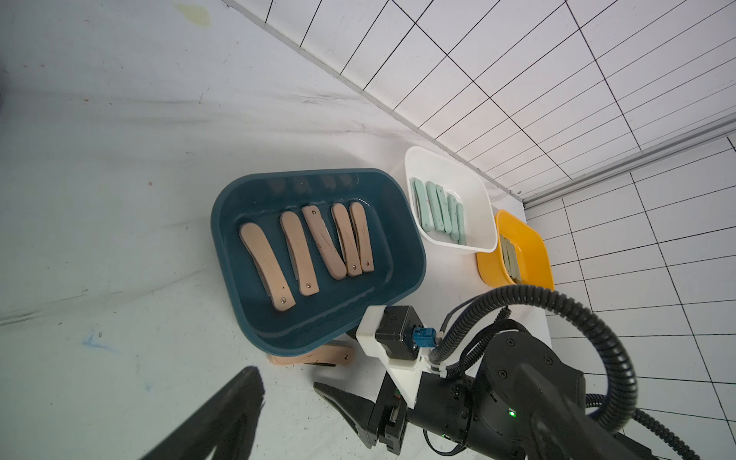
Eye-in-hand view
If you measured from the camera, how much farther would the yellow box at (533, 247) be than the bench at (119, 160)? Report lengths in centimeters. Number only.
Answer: 44.8
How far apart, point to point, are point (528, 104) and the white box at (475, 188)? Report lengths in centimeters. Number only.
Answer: 20.3
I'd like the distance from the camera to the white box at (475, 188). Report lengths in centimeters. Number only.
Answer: 55.7
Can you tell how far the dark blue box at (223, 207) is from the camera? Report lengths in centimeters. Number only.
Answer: 22.6
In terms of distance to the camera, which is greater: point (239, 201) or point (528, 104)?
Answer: point (528, 104)
